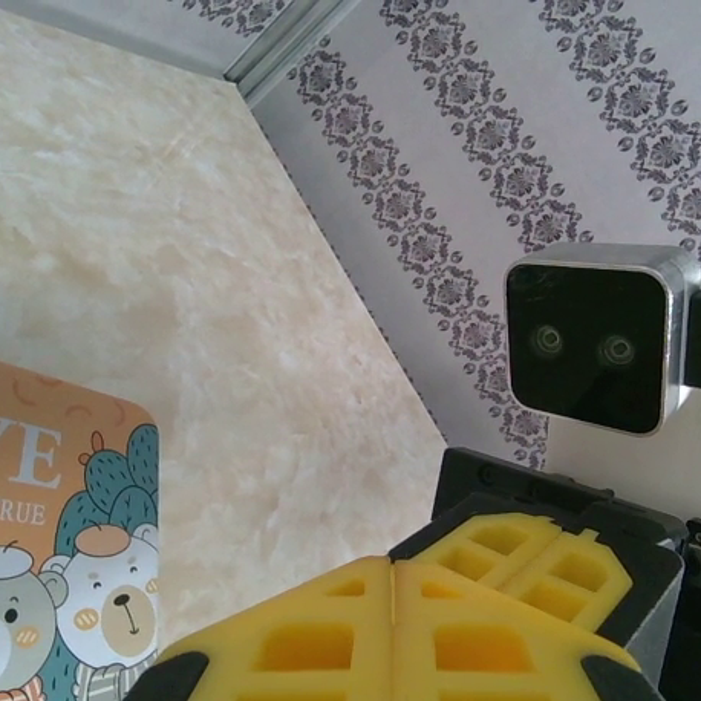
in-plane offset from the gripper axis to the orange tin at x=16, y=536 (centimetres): 13 left, 7 down
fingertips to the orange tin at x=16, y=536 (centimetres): 18
